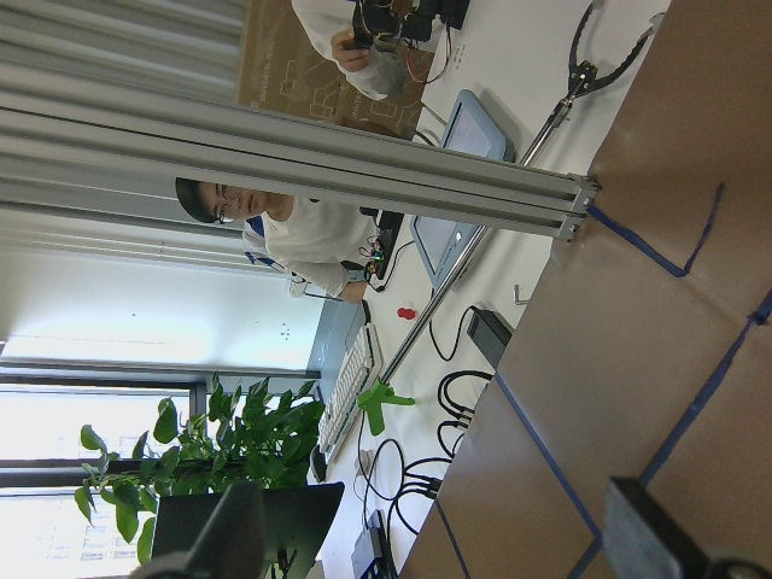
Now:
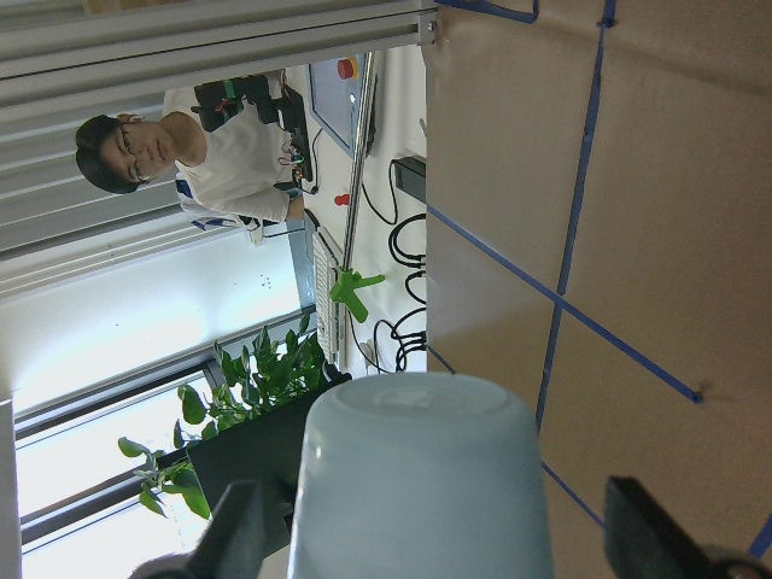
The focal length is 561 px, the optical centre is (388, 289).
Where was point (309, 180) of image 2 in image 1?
[379, 277]
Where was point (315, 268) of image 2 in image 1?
[348, 357]
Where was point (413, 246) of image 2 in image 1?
[460, 396]
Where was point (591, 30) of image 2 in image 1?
[736, 316]
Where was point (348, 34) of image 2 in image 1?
[499, 210]
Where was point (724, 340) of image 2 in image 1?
out of view
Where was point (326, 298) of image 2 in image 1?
[346, 391]
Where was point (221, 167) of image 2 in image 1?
[299, 230]
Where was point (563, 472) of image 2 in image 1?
out of view
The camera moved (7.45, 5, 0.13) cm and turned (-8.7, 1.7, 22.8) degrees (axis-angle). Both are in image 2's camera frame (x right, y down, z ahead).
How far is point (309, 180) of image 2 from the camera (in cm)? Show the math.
Match in image 1: (379, 277)
Lens distortion: small
Corrected for the turn = (379, 277) rotated by (8.7, -1.7, -22.8) degrees = (342, 201)
Parallax in x = 342 − 309 = 33 px
Pixels from centre = 342 − 388 = -46 px
Depth = (focal length × move right − pixels from centre × move ahead) / parallax = (561 × 7.45 − (-46) × 0.13) / 33 = (4179.45 − (-5.98)) / 33 = 4185.43 / 33 = 126.8 cm
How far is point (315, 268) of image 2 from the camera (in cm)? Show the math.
Match in image 1: (348, 357)
Lens distortion: small
Corrected for the turn = (348, 357) rotated by (8.7, -1.7, -22.8) degrees = (345, 287)
Parallax in x = 345 − 315 = 30 px
Pixels from centre = 345 − 388 = -43 px
Depth = (focal length × move right − pixels from centre × move ahead) / parallax = (561 × 7.45 − (-43) × 0.13) / 30 = (4179.45 − (-5.59)) / 30 = 4185.04 / 30 = 139.5 cm
